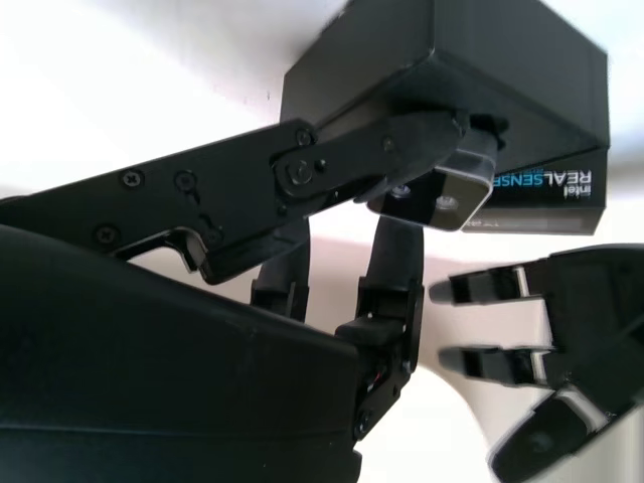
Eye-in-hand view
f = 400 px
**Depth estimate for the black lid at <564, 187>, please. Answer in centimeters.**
About 21.9 centimeters.

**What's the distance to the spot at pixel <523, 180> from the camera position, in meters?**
Maybe 0.230 meters.

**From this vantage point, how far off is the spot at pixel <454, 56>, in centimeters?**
9.8 centimeters from the camera.

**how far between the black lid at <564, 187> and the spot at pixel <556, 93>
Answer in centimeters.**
Somewhere around 11.4 centimeters.

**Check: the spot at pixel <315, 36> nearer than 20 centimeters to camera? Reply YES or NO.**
YES.

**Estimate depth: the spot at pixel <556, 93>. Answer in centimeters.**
Roughly 12.3 centimeters.

